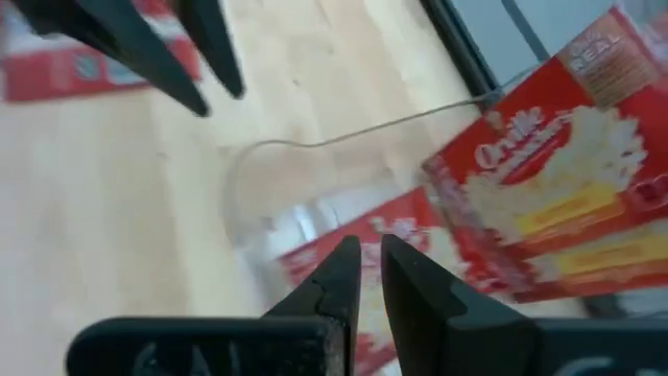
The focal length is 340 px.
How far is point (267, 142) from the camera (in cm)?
29.4
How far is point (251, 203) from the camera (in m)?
0.274
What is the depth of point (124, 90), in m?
0.293
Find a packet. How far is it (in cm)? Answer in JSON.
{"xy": [548, 177], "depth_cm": 20.6}
